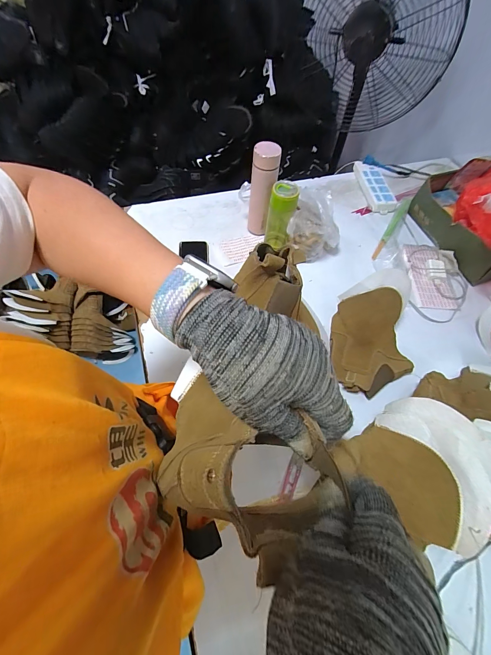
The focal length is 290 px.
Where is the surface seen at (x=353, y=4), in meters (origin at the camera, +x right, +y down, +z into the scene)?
(0.359, -1.072, 0.979)

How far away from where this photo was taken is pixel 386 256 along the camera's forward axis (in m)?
0.84

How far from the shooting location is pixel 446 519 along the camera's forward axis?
1.254 ft

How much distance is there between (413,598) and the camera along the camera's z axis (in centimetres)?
13.5

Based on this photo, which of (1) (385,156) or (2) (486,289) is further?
(1) (385,156)

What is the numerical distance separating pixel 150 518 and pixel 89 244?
0.22m

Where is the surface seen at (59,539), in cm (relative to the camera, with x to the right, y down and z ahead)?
(-10.8, 12.3, 17.1)

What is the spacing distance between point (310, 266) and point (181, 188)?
3.204 ft

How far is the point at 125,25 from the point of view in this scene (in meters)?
1.32

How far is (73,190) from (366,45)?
4.199 feet

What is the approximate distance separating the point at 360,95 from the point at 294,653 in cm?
156.3

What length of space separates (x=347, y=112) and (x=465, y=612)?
62.47 inches

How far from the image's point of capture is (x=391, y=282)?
602mm

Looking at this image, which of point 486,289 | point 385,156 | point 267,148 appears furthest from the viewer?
point 385,156

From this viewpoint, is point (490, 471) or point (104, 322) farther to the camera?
point (104, 322)

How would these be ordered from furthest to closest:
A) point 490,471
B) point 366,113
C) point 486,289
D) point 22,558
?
1. point 366,113
2. point 486,289
3. point 490,471
4. point 22,558

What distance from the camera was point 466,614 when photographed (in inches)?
18.16

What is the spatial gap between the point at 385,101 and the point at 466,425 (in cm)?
133.8

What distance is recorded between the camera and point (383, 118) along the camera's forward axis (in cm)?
124.1

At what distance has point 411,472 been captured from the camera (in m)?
0.42

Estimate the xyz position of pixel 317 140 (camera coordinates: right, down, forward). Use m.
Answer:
(0.417, -1.084, 1.708)

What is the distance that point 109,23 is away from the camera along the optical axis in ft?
4.34
